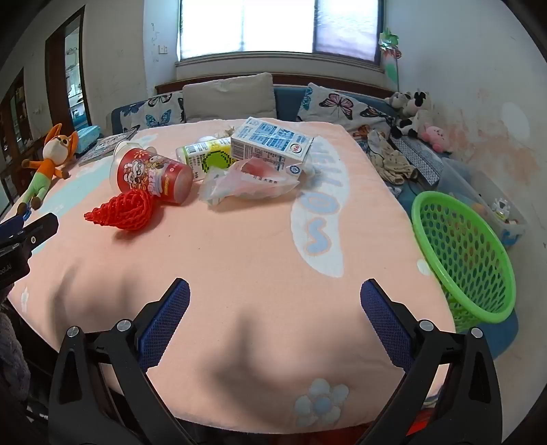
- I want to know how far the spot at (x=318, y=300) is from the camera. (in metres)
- 0.183 m
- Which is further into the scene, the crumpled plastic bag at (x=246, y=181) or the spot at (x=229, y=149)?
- the spot at (x=229, y=149)
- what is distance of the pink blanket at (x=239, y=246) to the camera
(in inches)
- 9.0 in
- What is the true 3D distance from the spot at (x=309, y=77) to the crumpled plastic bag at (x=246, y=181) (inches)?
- 60.7 in
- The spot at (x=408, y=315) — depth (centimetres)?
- 7.0 cm
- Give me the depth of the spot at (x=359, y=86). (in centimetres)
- 133.7 cm
